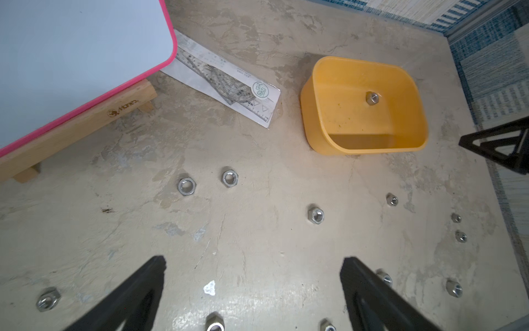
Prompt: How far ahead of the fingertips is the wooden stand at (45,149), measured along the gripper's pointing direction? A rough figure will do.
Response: 11 centimeters

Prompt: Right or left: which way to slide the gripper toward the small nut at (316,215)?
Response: Right

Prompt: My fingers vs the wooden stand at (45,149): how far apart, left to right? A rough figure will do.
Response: 22 centimeters to the left

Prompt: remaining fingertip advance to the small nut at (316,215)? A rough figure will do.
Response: 18 centimeters

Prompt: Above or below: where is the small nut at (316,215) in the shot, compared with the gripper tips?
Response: Above

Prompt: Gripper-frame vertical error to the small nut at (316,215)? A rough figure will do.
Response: 13 centimeters down

